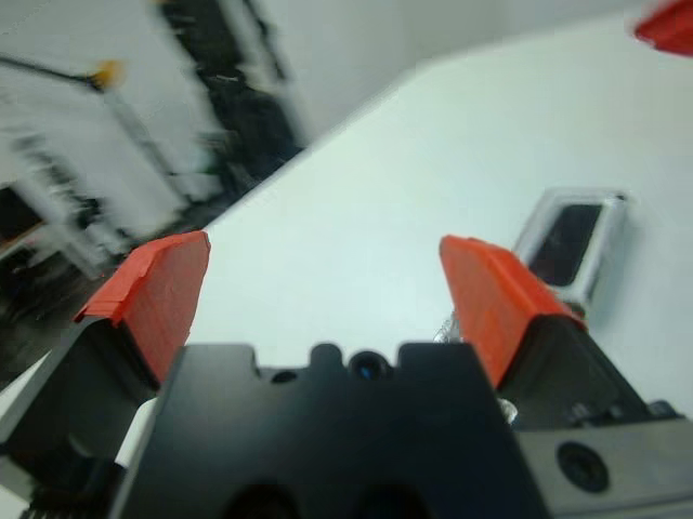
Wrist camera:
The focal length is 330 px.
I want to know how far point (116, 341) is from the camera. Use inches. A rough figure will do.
3

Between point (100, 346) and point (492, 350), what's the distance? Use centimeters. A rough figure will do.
10

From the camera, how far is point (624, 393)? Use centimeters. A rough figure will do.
6

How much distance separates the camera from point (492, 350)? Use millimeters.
91

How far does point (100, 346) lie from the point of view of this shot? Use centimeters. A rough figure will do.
7

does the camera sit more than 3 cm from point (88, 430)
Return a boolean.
True

